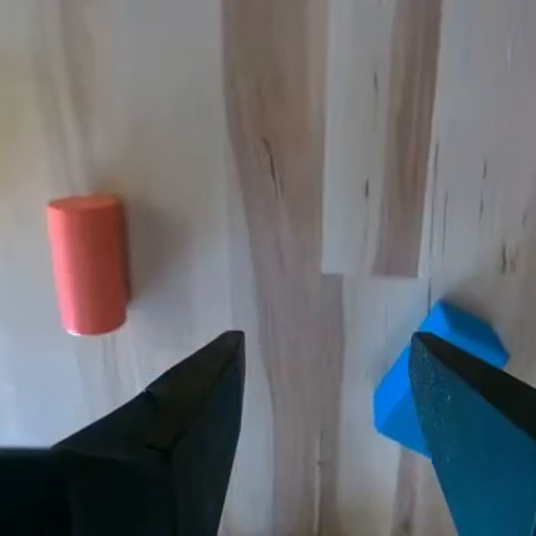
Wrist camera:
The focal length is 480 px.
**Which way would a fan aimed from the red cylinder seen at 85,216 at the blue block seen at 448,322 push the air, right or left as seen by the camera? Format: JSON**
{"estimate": "right"}

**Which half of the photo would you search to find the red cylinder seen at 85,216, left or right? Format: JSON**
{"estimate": "left"}

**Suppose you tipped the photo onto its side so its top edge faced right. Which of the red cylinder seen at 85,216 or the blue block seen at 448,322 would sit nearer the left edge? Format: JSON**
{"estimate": "the blue block"}

